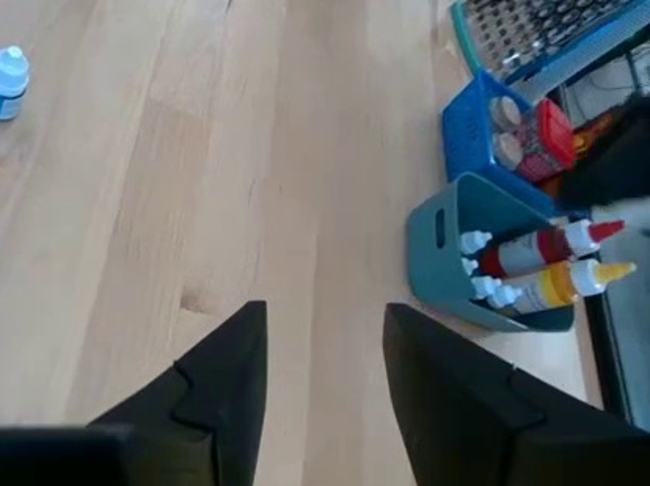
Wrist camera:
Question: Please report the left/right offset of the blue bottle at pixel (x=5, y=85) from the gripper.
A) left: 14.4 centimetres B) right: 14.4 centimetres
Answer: A) left: 14.4 centimetres

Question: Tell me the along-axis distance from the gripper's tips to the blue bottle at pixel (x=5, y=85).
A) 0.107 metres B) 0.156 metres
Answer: B) 0.156 metres

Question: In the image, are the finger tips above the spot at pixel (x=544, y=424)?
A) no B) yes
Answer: B) yes

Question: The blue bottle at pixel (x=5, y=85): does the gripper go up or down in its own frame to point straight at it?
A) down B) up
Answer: B) up

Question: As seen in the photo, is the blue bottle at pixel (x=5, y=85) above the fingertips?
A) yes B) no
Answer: A) yes

